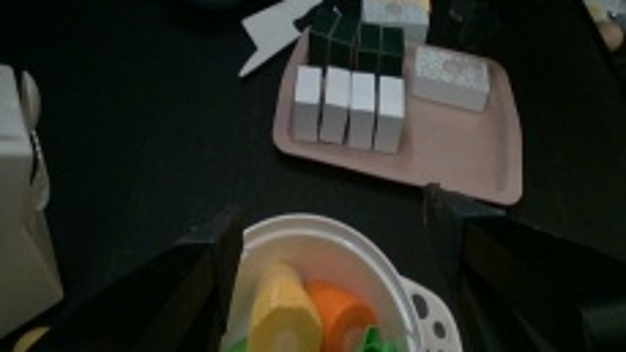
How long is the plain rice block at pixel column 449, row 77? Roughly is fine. 3 inches
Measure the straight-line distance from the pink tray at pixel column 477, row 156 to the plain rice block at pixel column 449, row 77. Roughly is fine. 3 inches
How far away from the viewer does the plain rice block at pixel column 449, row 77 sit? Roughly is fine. 18 inches
